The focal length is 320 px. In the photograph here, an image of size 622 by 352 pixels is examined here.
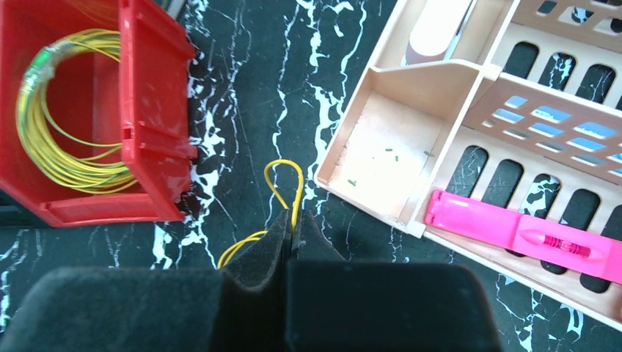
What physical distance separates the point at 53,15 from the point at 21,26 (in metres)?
0.02

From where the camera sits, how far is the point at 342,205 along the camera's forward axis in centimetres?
24.2

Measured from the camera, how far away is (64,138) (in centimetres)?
25.3

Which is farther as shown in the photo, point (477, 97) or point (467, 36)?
point (467, 36)

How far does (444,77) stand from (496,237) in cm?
11.0

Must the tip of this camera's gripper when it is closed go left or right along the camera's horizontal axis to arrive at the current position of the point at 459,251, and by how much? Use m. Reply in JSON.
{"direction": "right", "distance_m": 0.094}

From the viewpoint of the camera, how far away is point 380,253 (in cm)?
23.3

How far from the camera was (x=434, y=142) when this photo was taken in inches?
8.98

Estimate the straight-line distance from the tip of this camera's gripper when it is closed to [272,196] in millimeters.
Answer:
109

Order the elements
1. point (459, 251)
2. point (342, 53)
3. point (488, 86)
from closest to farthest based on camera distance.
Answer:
point (488, 86), point (459, 251), point (342, 53)

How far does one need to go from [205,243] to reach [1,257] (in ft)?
0.75

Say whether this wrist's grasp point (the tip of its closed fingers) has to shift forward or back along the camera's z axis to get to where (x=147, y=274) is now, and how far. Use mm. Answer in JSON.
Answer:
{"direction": "back", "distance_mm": 117}

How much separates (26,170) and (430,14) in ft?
0.97

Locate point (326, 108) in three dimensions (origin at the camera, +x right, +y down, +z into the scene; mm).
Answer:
(12, -56, 252)

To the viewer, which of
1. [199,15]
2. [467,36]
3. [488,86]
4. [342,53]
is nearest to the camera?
[488,86]

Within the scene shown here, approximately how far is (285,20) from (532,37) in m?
0.18

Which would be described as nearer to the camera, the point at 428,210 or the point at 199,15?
the point at 428,210

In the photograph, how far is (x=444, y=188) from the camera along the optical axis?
223 mm

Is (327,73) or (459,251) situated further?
(327,73)

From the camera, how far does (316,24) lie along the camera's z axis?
10.24 inches

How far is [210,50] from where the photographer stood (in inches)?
11.06

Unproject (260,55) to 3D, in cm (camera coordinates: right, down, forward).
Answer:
(-4.3, -10.5, 26.9)

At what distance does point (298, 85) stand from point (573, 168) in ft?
0.66

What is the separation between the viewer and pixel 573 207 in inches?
8.07

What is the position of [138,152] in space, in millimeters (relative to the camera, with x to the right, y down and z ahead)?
(-109, -17, 200)

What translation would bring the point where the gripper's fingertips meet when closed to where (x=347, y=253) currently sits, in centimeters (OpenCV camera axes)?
(3.5, 3.8, 8.9)

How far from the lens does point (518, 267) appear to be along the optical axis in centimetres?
20.6
